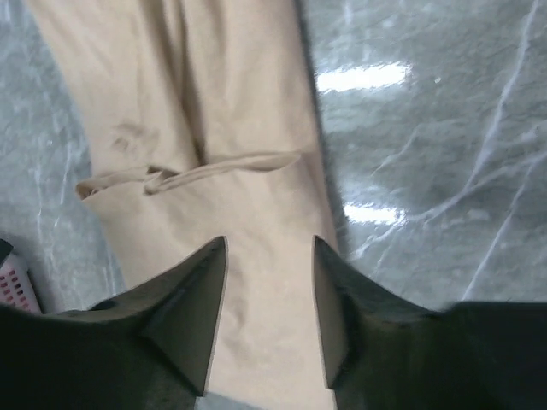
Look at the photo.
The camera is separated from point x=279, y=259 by 23 cm.
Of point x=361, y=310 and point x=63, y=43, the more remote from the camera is point x=63, y=43.
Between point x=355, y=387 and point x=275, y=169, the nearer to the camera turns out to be point x=355, y=387.
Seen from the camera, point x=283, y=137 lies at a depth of 20 cm.
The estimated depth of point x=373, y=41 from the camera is 16 cm.
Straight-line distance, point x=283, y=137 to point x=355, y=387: 15 cm.
